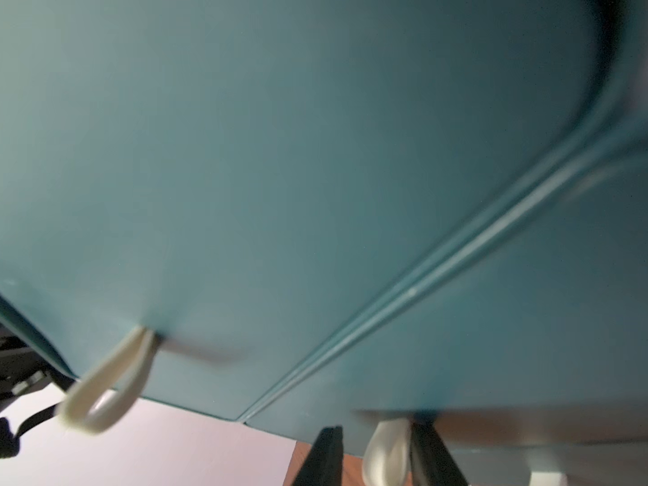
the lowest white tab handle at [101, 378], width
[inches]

0.4

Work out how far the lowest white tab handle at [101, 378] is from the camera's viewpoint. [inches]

2.2

